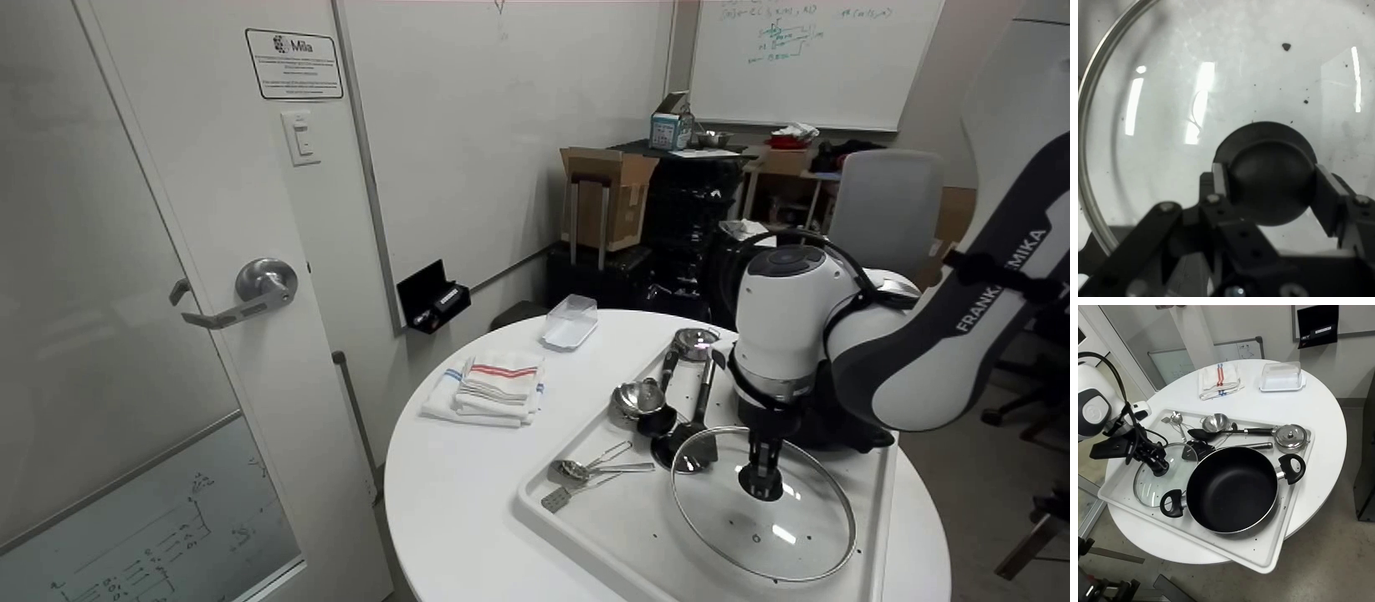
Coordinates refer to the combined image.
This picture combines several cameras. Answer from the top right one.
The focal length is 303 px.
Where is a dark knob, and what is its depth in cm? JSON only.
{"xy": [1271, 182], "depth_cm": 15.3}
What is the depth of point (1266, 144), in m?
0.158
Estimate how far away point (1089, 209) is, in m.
0.214
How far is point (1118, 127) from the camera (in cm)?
24.3
